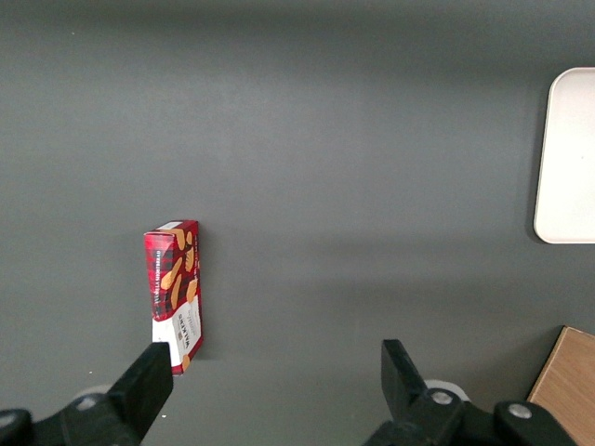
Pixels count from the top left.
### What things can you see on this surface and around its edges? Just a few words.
Red box, white tray-like object, wooden piece, black gripper fingers

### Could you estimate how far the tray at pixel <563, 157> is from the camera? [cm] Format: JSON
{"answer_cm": 53.2}

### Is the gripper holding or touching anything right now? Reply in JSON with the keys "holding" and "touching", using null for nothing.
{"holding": null, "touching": null}

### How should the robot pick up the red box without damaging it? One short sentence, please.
Grip it gently across its narrow sides so the thin cardboard isn't crushed.

